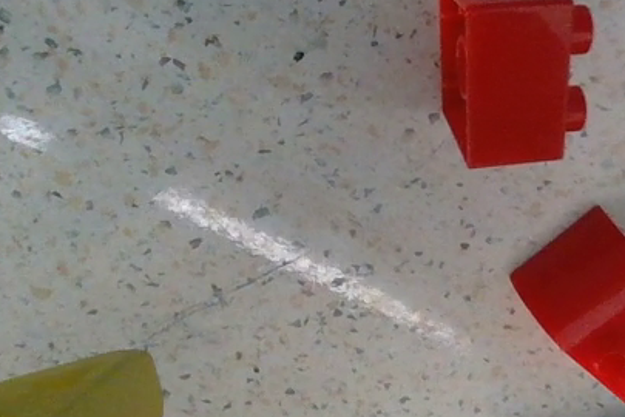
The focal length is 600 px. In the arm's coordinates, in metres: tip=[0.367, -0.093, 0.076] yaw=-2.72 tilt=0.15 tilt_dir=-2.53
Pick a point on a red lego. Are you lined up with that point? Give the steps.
Red lego: at (514, 30)
Spot straight below the gripper: (373, 193)
Offset right in the picture: about 0.024 m
Offset up in the picture: about 0.048 m
Picture right, in the arm's axes = (cos(yaw), sin(yaw)) = (cos(-2.72), sin(-2.72)) = (-0.912, -0.409)
Picture up, in the arm's axes = (-sin(yaw), cos(yaw)) = (0.409, -0.912)
Move = offset right * picture right + offset up * picture up = 0.024 * (-0.912, -0.409) + 0.048 * (0.409, -0.912) = (-0.002, -0.054) m
Target = tip + move = (0.367, -0.093) + (-0.002, -0.054) = (0.365, -0.147) m
Length of the move = sqrt((-0.002)^2 + (-0.054)^2) = 0.054 m
Lined up (within 0.02 m)? 0.054 >= 0.02, so no
